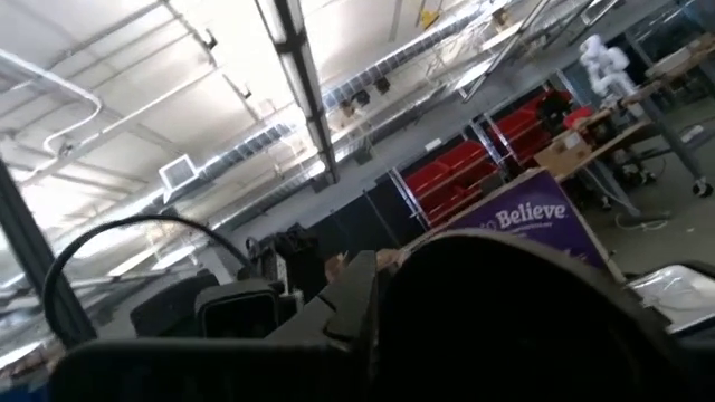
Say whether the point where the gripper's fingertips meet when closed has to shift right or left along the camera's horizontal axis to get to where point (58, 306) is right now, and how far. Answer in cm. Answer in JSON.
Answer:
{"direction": "left", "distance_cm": 47.5}

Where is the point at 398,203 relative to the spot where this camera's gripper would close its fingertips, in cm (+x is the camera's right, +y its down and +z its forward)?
(48.3, -1.4, 451.2)

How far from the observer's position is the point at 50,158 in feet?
9.025

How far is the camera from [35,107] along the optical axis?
2361mm

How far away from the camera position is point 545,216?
413 mm

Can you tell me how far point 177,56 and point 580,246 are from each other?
2.912 metres

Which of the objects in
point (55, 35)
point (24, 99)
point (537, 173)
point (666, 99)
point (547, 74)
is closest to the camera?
point (537, 173)

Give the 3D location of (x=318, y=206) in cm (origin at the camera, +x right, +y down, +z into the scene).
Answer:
(-54.0, 3.5, 482.6)

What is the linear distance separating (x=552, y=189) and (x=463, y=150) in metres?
4.242

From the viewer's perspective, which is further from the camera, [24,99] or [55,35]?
[24,99]

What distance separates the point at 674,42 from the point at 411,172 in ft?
10.753

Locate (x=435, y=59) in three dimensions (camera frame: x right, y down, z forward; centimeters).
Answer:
(98.0, -186.4, 467.8)

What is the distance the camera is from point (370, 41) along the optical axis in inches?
139.60

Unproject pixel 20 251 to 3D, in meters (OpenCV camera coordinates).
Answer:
(-0.530, 0.076, 0.562)

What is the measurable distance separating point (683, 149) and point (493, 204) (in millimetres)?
3518

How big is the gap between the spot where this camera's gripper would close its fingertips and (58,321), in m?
0.666

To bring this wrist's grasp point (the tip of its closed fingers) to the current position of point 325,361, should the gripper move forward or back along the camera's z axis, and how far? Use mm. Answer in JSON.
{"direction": "back", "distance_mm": 72}

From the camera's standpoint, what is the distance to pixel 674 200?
10.158 feet

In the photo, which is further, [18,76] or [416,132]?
[416,132]

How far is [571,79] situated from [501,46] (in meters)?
0.990

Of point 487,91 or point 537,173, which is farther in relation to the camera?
point 487,91

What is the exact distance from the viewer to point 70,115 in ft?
8.383

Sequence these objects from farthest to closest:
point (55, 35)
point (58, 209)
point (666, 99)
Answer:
point (666, 99) → point (58, 209) → point (55, 35)

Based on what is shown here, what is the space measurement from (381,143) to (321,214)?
1.268 metres

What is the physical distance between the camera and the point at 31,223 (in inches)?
22.84

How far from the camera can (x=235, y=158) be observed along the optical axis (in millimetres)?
3681

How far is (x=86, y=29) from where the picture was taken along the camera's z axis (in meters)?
2.110
